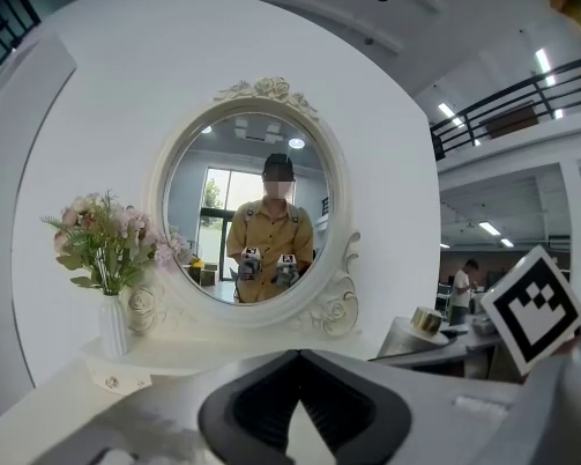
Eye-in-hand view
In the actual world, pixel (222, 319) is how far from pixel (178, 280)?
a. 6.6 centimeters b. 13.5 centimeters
b. 13.5 centimeters

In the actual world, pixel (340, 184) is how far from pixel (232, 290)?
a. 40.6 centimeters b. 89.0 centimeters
a. 40.6 centimeters

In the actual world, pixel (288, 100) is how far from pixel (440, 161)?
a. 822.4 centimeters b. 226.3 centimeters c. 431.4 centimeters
c. 431.4 centimeters

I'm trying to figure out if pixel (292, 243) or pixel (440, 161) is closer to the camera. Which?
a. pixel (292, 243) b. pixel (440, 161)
a. pixel (292, 243)

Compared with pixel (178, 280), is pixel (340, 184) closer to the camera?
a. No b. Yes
a. No

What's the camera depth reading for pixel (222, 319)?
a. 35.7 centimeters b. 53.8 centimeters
a. 35.7 centimeters

